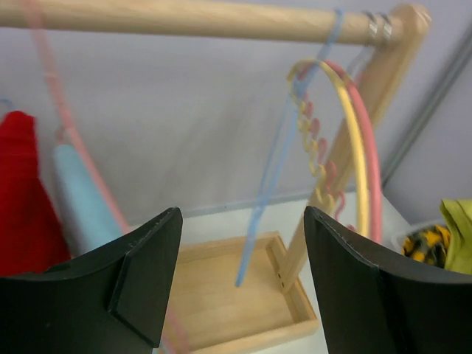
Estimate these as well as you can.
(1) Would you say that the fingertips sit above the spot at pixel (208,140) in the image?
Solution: No.
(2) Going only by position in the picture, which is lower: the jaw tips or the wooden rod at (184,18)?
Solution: In the picture, the jaw tips appear lower than the wooden rod at (184,18).
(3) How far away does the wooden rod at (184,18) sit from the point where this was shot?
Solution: Around 22.1 cm.
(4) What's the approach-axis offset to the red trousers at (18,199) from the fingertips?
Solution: 13.9 cm or so.
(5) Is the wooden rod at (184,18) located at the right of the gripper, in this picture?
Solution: no
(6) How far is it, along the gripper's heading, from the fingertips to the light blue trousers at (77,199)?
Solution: 11.6 cm forward.
